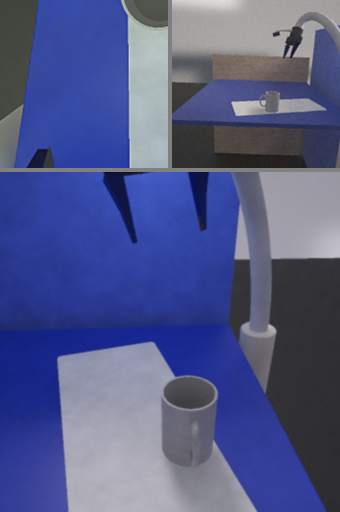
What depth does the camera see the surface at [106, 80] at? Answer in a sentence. The surface at [106, 80] appears at a camera distance of 45.7 cm.
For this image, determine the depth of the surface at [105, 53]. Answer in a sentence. The surface at [105, 53] lies at roughly 44.5 cm from the camera.
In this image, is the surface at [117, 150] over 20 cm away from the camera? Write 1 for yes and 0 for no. 1
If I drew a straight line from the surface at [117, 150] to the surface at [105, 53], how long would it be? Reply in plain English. Straight-line distance, the surface at [117, 150] to the surface at [105, 53]: 16.8 cm.
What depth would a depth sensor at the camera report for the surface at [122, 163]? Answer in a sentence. The surface at [122, 163] has a depth from the camera of 49.3 cm.
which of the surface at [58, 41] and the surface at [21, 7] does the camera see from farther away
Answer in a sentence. Of the surface at [58, 41] and the surface at [21, 7], the camera is farther from the surface at [21, 7].
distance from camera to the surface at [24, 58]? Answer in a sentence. The camera sees the surface at [24, 58] at a depth of 148.8 cm.
